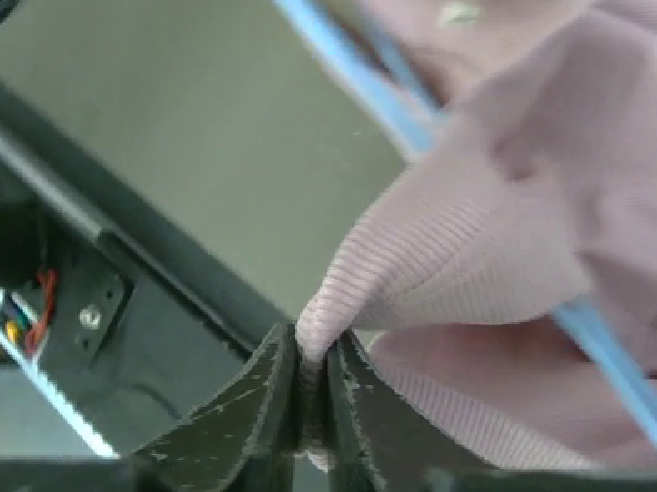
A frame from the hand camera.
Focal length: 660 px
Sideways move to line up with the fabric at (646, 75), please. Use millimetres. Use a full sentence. The lateral move that lines the hand up with the fabric at (646, 75) is 120 millimetres to the right.
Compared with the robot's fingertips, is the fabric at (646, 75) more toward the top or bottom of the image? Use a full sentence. The fabric at (646, 75) is nearer the top of the image than the robot's fingertips.
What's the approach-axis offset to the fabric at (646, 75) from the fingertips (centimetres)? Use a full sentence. Ignoring sideways offset, the fabric at (646, 75) is ahead of the fingertips along the approach axis by 11.9 centimetres.
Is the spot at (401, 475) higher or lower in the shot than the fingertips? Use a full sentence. In the shot, the spot at (401, 475) appears lower than the fingertips.
